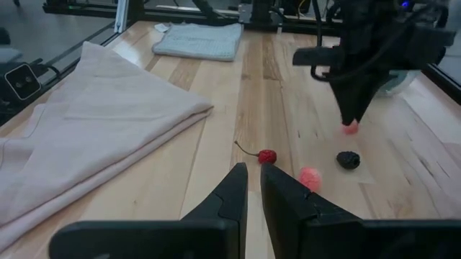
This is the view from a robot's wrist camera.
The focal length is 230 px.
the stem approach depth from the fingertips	19.2 centimetres
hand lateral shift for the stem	0.5 centimetres left
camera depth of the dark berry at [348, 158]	28.2 centimetres
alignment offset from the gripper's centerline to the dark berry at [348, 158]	13.1 centimetres right and 7.5 centimetres down
